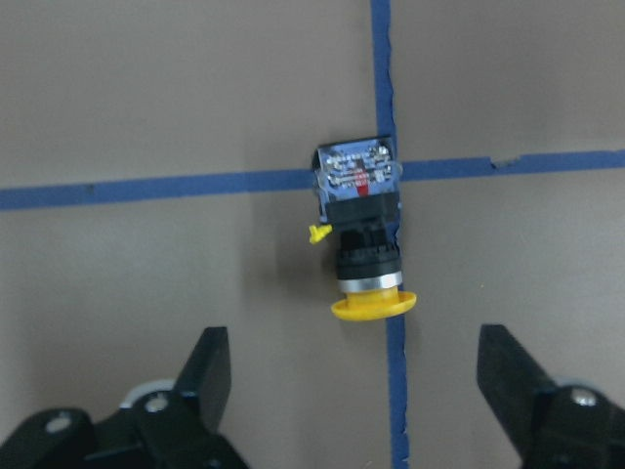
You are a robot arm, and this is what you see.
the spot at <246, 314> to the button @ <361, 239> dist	68 millimeters
